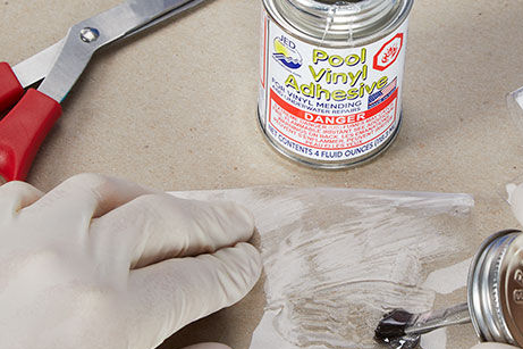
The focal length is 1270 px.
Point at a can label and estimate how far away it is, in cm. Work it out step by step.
Position in the image: (330, 94)
Endpoints: (260, 89), (401, 100)
Size in the image = √((401 - 260)² + (100 - 89)²) = 141 px
Physical size ≈ 5.7 cm
Depth = focal length · physical size / size in the image = 1270 · 5.7 / 141 = 51.3 cm
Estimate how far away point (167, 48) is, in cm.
58.4
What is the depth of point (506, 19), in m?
0.604
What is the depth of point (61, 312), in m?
0.443
